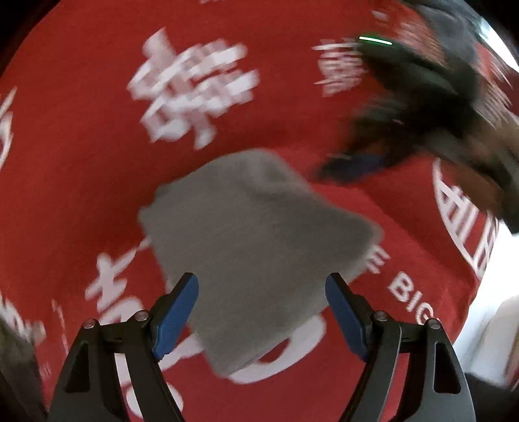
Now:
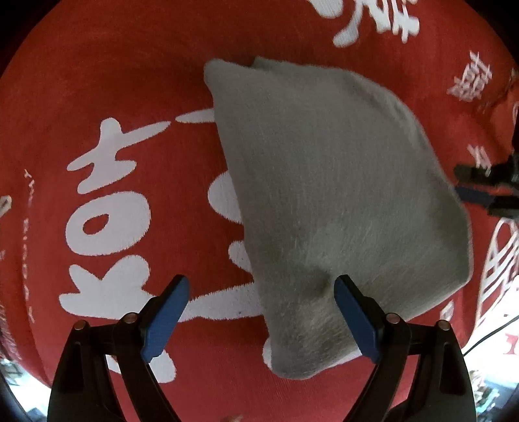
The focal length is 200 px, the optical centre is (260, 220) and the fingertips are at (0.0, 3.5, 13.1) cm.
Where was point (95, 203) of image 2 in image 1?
[110, 314]
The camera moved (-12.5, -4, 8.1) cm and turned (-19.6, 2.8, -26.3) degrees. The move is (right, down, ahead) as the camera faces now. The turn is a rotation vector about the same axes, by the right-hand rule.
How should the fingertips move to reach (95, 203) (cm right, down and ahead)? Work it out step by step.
In image 1: (110, 314)
Lens distortion: too large to triangulate
Depth by eye ≈ 16.9 cm
Right of the camera ≈ -18.9 cm
Down from the camera ≈ -2.0 cm
Offset = (right, down, depth) - fingertips = (-18.9, -2.0, 16.9) - (0.0, 3.5, 13.1) = (-18.9, -5.5, 3.8) cm
Between the fingers? no
